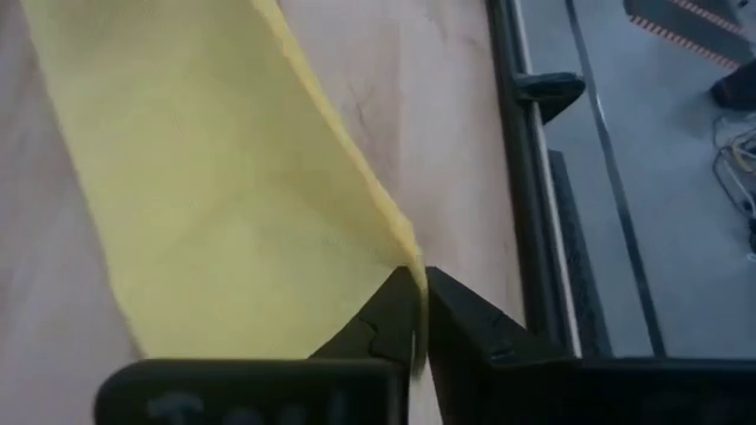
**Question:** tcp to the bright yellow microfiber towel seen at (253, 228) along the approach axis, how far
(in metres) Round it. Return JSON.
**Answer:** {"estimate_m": 0.09}

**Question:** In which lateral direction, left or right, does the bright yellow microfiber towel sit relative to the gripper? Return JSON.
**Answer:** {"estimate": "left"}

